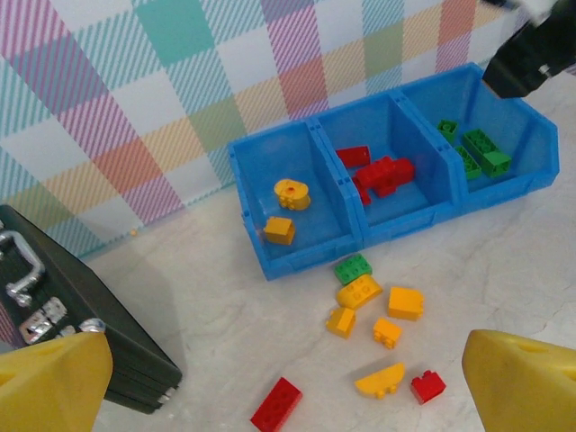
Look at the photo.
What's the lateral misalignment of the long red brick relative to the jaws?
Should be 8 millimeters to the left.

Would you say the bin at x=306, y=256 is left or right of the gripper?
That's right.

Vertically, in the gripper's view, how far is the long red brick from the jaws' center line?
Nudge it 322 millimeters down.

